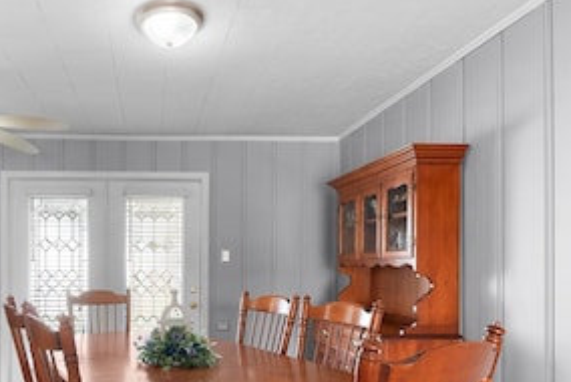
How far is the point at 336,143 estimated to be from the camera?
5.39 metres

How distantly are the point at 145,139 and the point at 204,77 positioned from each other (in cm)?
157

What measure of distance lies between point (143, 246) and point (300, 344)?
262 cm

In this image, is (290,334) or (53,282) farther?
(53,282)

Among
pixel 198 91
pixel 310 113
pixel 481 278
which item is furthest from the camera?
pixel 310 113

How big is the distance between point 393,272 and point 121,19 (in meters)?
2.73

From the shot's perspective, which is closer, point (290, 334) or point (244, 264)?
point (290, 334)

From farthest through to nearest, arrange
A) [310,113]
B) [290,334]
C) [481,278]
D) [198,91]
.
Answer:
[310,113] → [198,91] → [481,278] → [290,334]

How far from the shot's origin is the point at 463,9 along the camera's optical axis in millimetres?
3031

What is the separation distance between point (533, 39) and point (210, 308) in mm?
3145

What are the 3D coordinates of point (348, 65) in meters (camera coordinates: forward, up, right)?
(3.64, 0.75, 0.34)

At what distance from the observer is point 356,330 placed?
2.30 metres

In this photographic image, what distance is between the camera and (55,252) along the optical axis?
4541 mm

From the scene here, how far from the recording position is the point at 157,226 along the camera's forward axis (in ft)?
15.9

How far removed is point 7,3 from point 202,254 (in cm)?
293

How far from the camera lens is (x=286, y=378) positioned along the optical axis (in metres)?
1.94

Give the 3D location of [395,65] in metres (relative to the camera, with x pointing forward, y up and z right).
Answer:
(3.71, 0.74, 0.62)

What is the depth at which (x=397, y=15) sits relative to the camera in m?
3.02

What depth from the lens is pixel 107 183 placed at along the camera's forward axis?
4.76 meters

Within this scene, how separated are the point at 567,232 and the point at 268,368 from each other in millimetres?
1476

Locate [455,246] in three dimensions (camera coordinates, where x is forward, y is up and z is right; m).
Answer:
(3.39, -0.36, 0.94)

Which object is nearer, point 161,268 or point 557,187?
point 557,187

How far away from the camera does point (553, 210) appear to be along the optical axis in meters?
2.78
